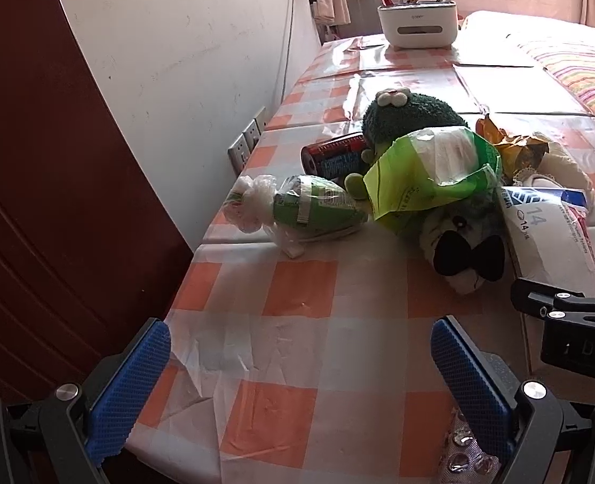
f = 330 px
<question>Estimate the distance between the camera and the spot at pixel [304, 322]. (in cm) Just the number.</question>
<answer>24.2</answer>
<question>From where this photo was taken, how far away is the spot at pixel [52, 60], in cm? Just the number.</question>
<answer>17.1</answer>
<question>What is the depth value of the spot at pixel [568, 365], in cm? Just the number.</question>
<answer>8.8</answer>
